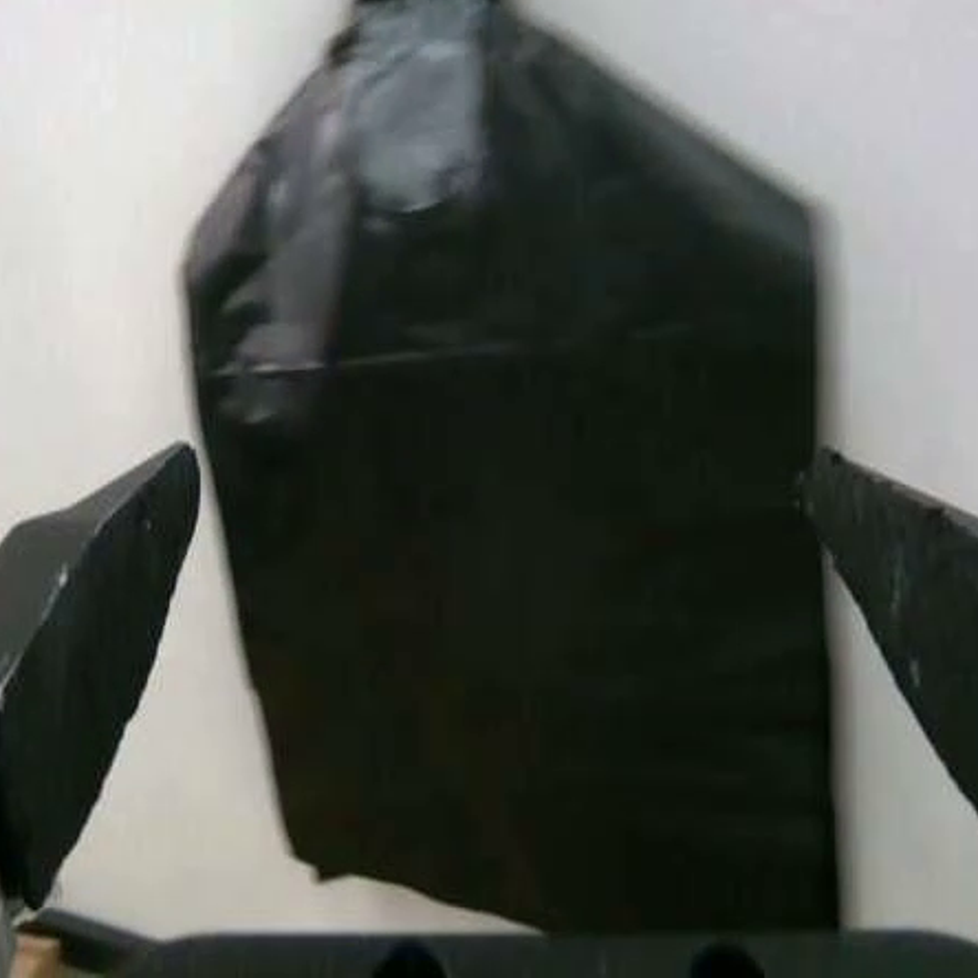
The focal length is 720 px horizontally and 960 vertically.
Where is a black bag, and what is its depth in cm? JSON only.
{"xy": [505, 316], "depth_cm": 31.0}
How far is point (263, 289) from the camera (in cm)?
36.4
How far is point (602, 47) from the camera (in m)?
0.327
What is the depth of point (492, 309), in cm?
31.1
